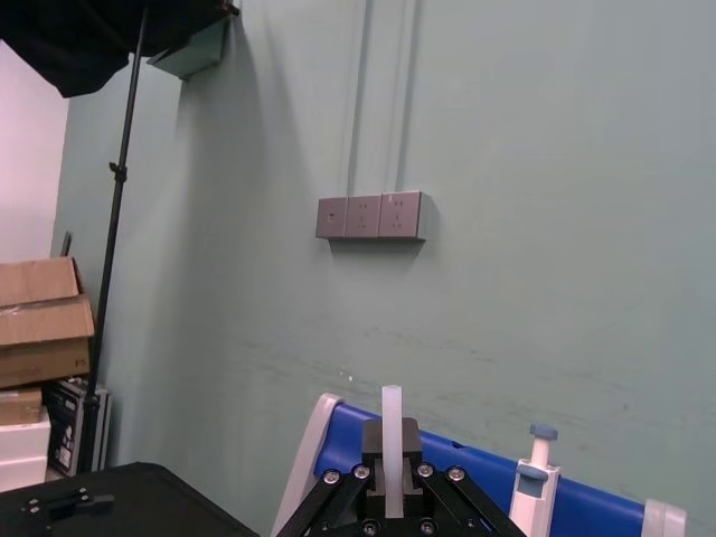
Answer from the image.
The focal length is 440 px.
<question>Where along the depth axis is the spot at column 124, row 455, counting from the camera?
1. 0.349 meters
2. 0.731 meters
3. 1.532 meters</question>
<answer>3. 1.532 meters</answer>
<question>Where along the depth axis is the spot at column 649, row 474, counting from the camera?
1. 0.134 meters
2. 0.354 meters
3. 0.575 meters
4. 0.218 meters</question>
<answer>3. 0.575 meters</answer>
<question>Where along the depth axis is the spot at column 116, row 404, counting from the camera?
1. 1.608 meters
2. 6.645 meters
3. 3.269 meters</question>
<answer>1. 1.608 meters</answer>
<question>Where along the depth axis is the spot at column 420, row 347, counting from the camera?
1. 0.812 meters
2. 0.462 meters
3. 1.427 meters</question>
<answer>1. 0.812 meters</answer>
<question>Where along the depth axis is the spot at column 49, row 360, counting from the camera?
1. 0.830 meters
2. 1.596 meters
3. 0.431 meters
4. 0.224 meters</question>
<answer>2. 1.596 meters</answer>
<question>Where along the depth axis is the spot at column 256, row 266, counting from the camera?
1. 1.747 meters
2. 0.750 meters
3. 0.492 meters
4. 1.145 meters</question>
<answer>4. 1.145 meters</answer>
